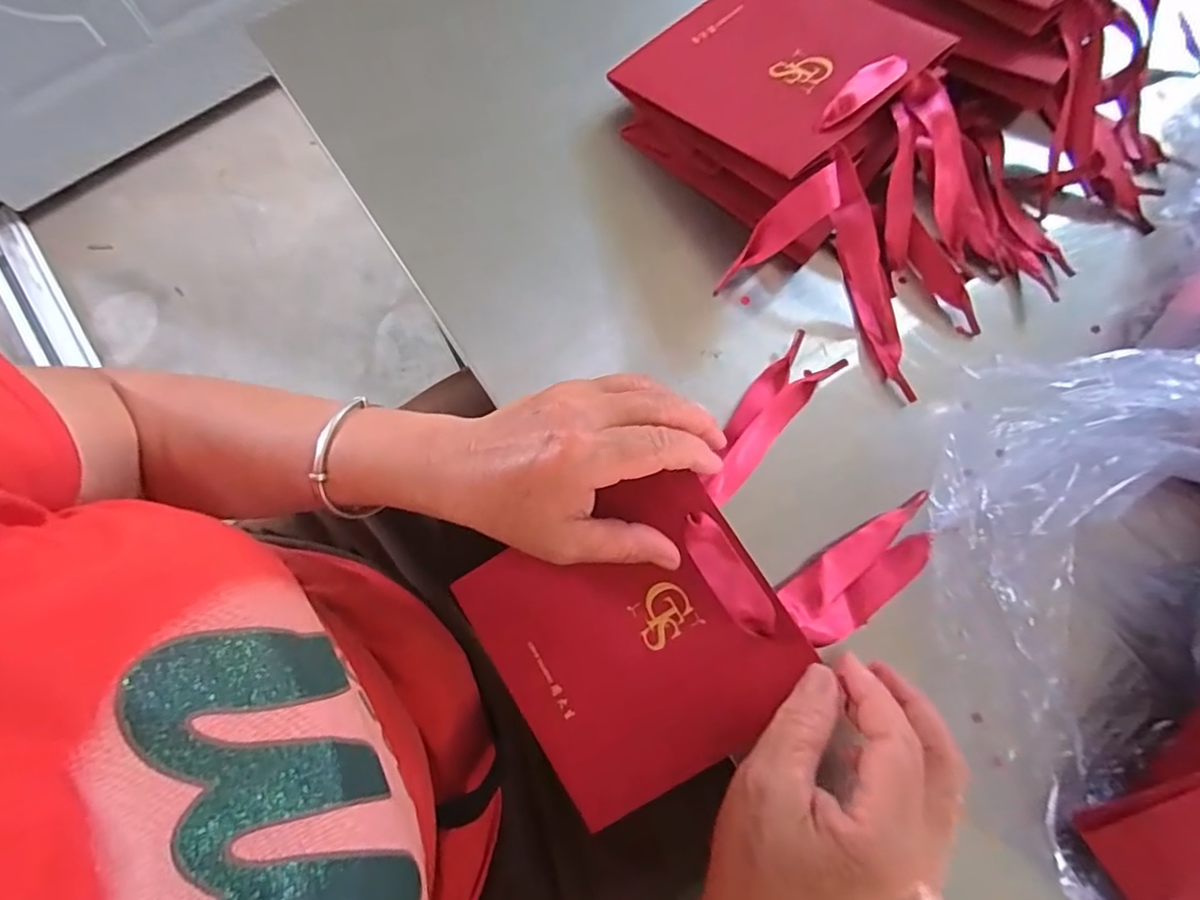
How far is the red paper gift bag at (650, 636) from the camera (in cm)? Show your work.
Endpoints: (551, 764), (926, 494)
Real size ≈ 23.4 cm
Size in pixels = √((926 − 551)² + (764 − 494)²) = 462 px
Focal length ≈ 590 px
Depth = focal length × real size / size in pixels = 590 × 23.4 / 462 = 29.9 cm
